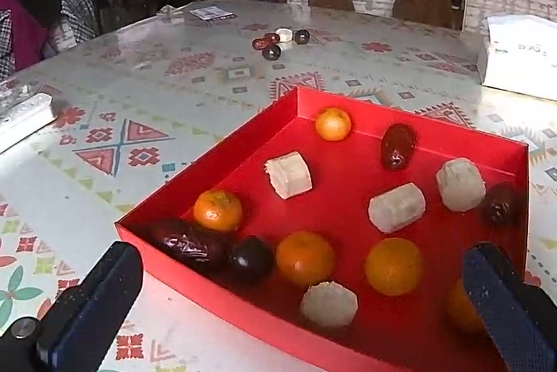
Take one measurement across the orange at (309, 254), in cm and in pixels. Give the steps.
Physical size ≈ 3.2 cm
Opposite edges: (287, 277), (325, 239)
Apparent size = √((325 - 287)² + (277 - 239)²) = 54 px
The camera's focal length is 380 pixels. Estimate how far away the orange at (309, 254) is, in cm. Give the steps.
Depth = focal length × physical size / apparent size = 380 × 3.2 / 54 = 22.5 cm
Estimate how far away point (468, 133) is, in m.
0.318
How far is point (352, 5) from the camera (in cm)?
101.8
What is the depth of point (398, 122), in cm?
34.2
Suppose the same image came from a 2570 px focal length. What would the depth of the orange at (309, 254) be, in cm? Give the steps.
Depth = focal length × physical size / apparent size = 2570 × 3.2 / 54 = 152.3 cm
